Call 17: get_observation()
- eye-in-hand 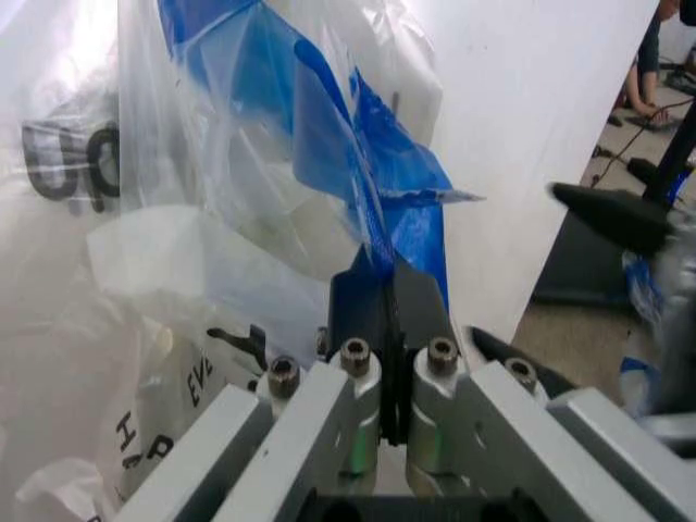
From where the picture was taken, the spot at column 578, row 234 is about 39.8 in away.
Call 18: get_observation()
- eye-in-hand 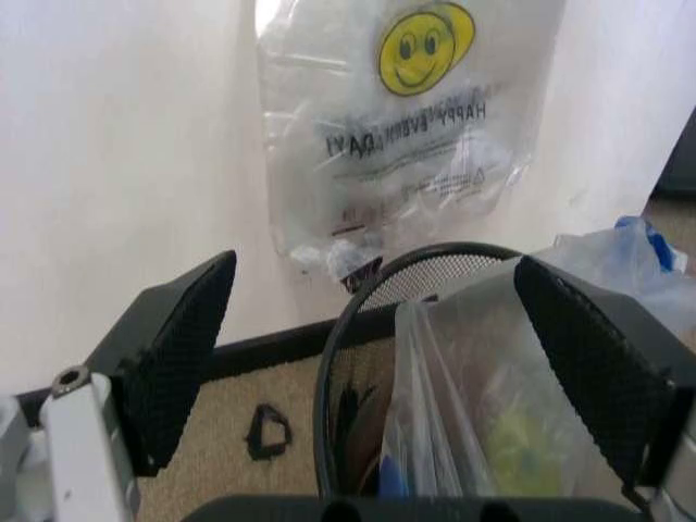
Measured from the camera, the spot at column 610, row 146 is 21.3 in away.
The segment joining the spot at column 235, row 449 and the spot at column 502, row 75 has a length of 19.5 in.
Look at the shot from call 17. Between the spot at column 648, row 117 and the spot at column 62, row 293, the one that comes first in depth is the spot at column 62, row 293.
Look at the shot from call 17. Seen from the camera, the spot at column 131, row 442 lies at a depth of 10.2 in.
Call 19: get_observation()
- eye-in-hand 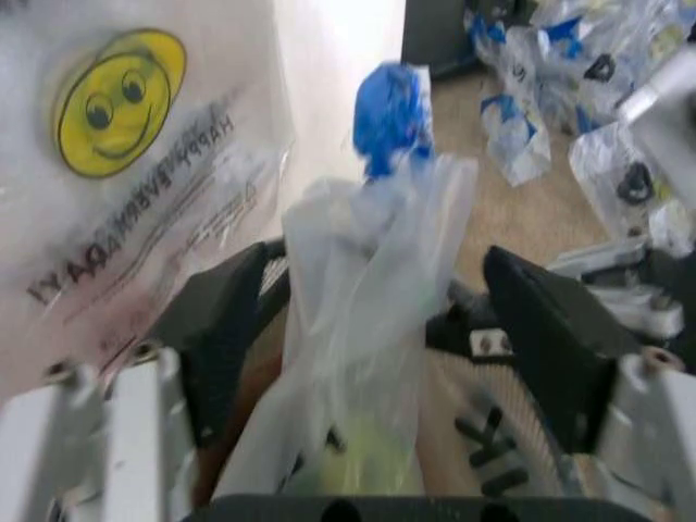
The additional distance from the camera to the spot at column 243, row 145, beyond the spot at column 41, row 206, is 6.5 in.
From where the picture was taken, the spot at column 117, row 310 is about 11.6 in away.
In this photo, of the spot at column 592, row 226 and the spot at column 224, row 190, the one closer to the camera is the spot at column 224, row 190.
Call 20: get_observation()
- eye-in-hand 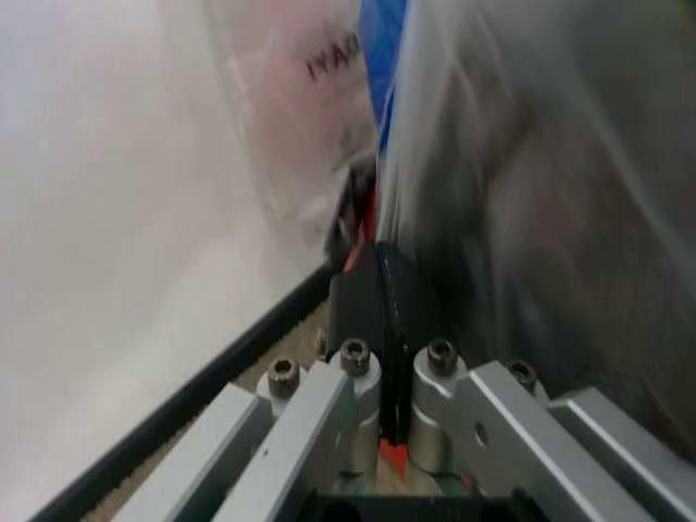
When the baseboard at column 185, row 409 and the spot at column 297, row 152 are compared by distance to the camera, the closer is the spot at column 297, row 152.
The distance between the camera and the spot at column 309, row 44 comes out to 10.3 in.
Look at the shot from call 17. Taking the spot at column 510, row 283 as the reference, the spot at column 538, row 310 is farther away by 13.1 in.
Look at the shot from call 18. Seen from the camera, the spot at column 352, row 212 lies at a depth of 15.1 in.
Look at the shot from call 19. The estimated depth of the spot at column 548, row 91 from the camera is 33.2 in.
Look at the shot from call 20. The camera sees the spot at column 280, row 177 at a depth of 11.7 in.
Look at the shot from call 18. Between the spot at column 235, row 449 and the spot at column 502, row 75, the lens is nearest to the spot at column 502, row 75.
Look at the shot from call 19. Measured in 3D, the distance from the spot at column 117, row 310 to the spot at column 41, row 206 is 3.4 in.
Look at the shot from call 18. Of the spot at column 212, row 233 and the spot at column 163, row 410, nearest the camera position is the spot at column 163, row 410.
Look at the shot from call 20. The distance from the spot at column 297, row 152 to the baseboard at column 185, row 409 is 12.5 in.
